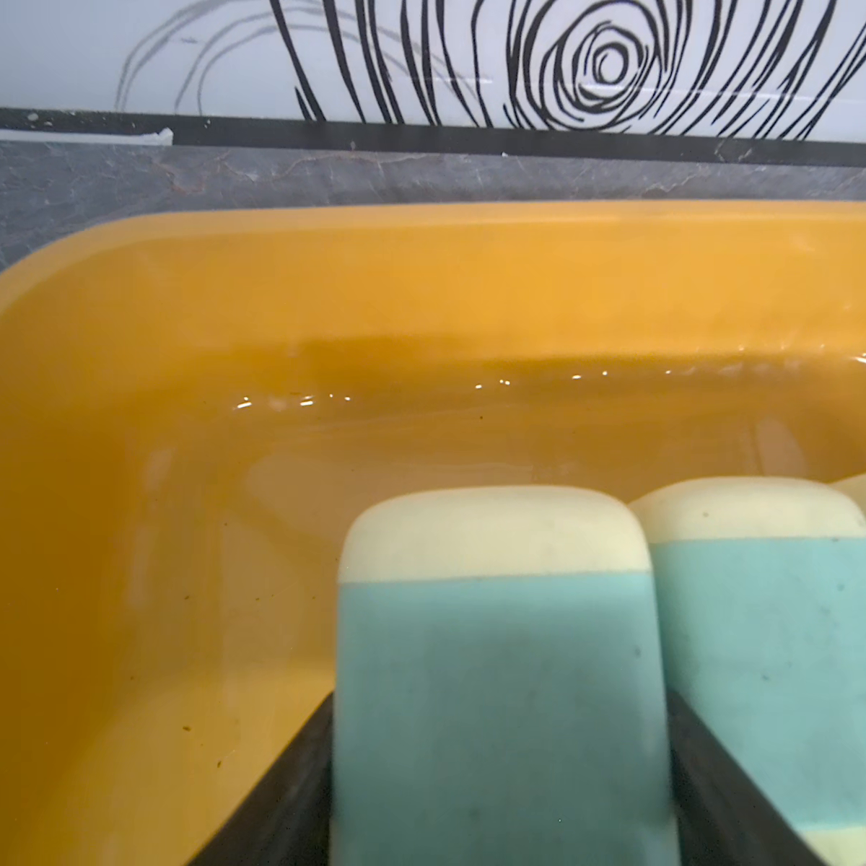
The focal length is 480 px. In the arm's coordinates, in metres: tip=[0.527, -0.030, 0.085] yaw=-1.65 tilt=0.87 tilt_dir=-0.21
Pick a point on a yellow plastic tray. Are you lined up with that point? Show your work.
Yellow plastic tray: at (200, 380)
Going straight down, the gripper lands at: (502, 710)
Error right in the picture ≈ -0.096 m
Error up in the picture ≈ 0.090 m
Picture right, in the arm's axes = (cos(yaw), sin(yaw)) = (cos(-1.65), sin(-1.65)) = (-0.079, -0.997)
Picture up, in the arm's axes = (-sin(yaw), cos(yaw)) = (0.997, -0.079)
Move = error right × picture right + error up × picture up = -0.096 × (-0.079, -0.997) + 0.090 × (0.997, -0.079) = (0.097, 0.089) m
New position = tip + move = (0.527, -0.030) + (0.097, 0.089) = (0.624, 0.059) m
Length of the move = √(0.097² + 0.089²) = 0.132 m
Lined up (within 0.02 m)? 0.132 ≥ 0.02, so no
